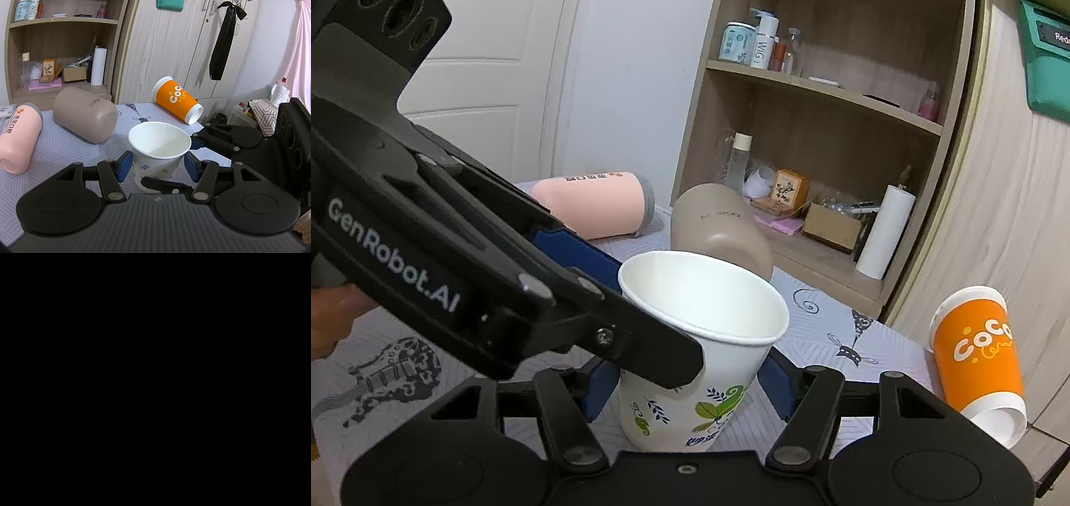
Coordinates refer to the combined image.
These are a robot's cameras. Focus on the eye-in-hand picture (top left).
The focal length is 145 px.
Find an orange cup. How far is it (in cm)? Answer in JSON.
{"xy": [176, 102], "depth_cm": 36.2}
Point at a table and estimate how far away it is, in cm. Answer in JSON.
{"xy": [58, 155], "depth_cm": 18.2}
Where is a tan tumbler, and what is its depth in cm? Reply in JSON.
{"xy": [85, 120], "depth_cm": 19.6}
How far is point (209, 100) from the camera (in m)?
1.075
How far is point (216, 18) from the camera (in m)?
0.624
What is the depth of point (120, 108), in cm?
34.7
